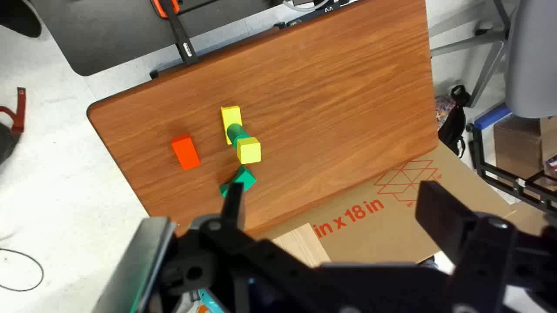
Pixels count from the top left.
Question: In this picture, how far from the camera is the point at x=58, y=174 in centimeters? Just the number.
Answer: 116.3

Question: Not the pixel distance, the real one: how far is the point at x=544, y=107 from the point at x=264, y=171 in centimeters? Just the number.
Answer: 106.6

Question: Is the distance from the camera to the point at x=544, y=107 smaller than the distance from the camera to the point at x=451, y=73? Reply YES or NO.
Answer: YES

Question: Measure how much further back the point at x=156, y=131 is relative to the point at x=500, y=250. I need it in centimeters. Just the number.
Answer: 42.5

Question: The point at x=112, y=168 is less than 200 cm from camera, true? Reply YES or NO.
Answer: YES

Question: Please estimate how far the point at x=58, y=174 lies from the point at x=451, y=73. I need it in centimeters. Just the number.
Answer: 173.6

